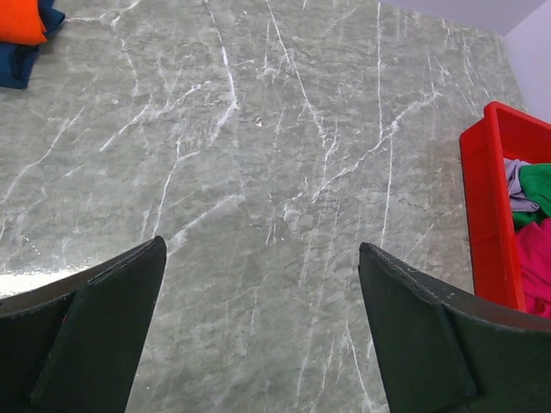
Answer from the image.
Query: Give me the fingertip distance to the orange t-shirt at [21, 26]. Use centimeters. Round it.
Result: 37
